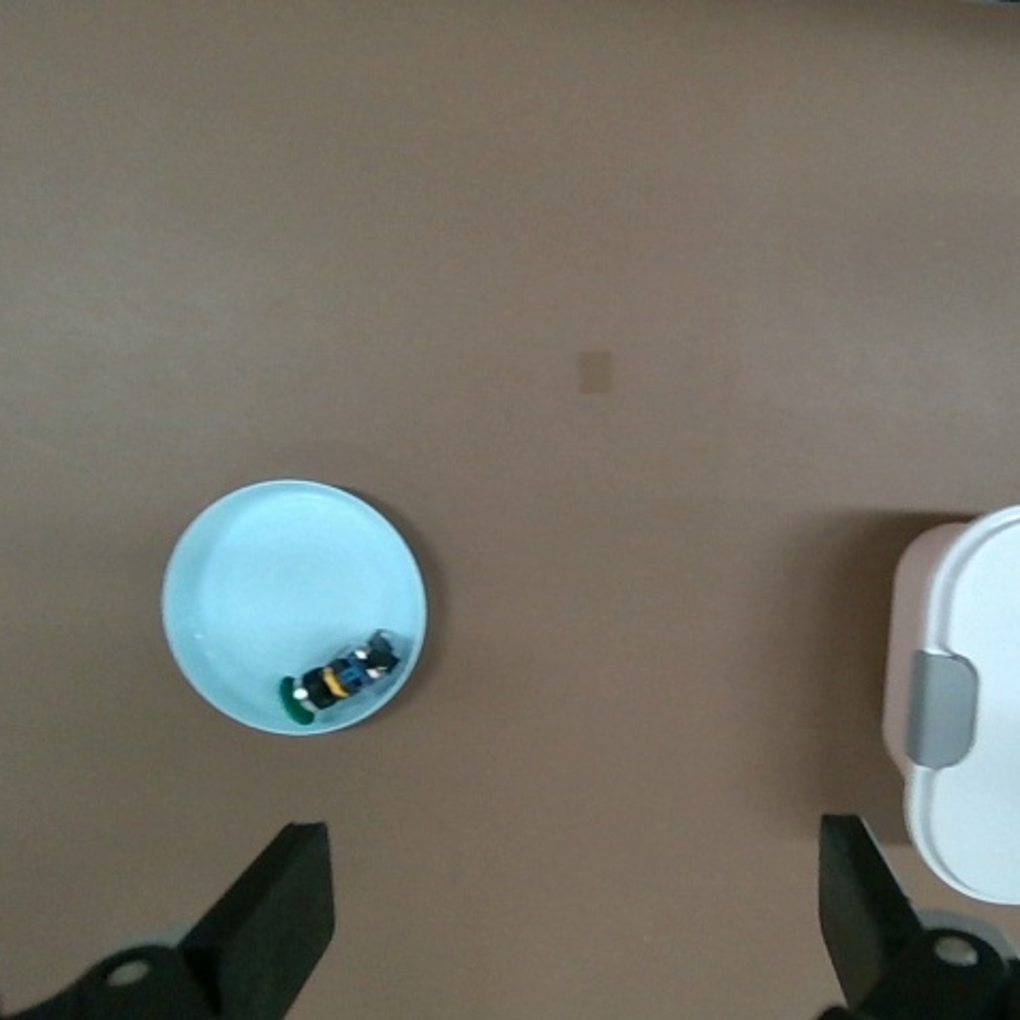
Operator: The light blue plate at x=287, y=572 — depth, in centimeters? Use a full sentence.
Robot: The light blue plate at x=287, y=572 is at a depth of 60.2 cm.
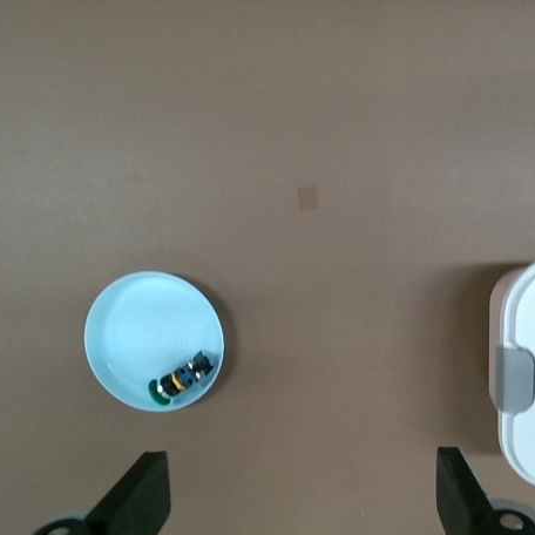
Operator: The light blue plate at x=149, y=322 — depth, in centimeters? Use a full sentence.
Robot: The light blue plate at x=149, y=322 is at a depth of 60.1 cm.
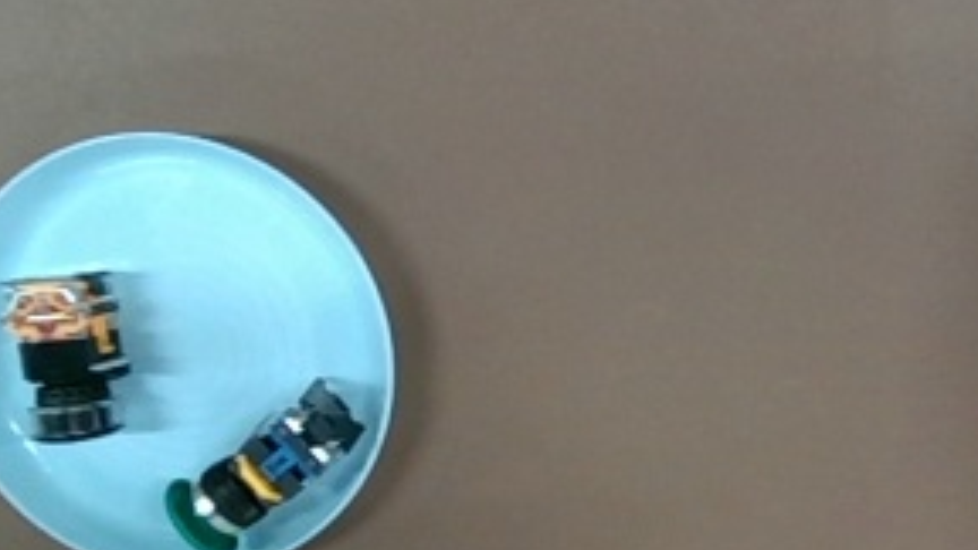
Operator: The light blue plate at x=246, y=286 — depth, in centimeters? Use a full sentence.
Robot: The light blue plate at x=246, y=286 is at a depth of 54.0 cm.
